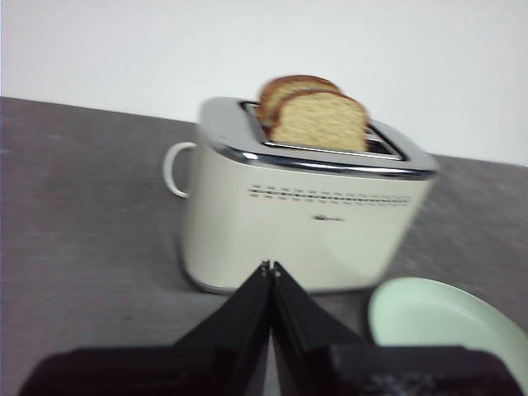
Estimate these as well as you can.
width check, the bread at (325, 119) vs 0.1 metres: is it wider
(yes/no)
no
